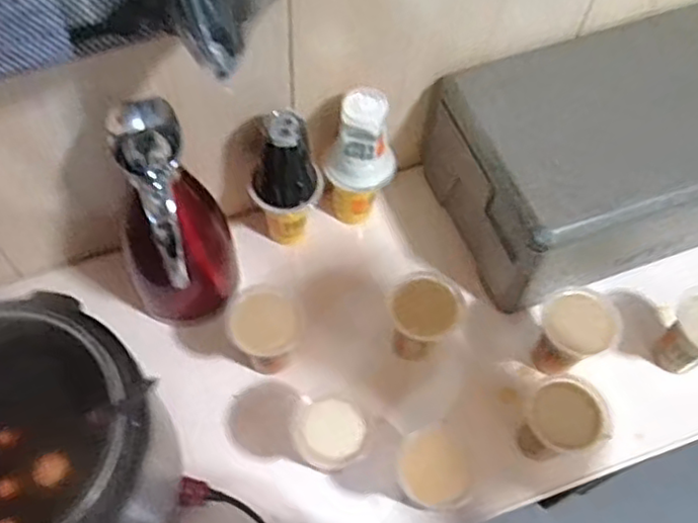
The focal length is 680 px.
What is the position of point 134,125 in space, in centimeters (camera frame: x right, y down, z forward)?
(-21.7, -13.6, 68.9)

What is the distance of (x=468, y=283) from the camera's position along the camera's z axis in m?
1.047

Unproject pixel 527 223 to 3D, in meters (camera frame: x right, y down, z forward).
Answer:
(0.207, -0.043, 0.807)

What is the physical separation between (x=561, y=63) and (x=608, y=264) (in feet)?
0.950

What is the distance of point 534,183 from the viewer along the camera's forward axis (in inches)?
32.08

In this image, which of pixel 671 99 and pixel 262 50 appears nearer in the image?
pixel 262 50

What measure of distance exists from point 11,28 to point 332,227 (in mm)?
591

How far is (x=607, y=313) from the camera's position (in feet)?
2.661

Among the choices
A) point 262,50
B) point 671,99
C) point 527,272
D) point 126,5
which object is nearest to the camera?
point 126,5

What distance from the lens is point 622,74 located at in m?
1.022

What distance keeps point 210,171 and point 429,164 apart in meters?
0.318

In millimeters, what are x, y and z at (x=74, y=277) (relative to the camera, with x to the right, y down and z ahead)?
(-375, 22, 911)

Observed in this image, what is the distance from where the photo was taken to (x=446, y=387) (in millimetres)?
890

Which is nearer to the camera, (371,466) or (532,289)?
(371,466)

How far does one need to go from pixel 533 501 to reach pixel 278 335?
1.225 ft

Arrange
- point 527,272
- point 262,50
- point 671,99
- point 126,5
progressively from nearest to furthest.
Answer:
point 126,5, point 262,50, point 527,272, point 671,99

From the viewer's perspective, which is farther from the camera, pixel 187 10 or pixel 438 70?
pixel 438 70

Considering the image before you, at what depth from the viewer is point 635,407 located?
2.901 ft

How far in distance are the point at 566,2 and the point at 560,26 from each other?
36 millimetres

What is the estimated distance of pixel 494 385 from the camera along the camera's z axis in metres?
0.882

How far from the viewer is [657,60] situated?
102.8cm

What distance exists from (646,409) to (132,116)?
28.36 inches

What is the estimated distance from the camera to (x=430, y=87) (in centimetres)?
92.0
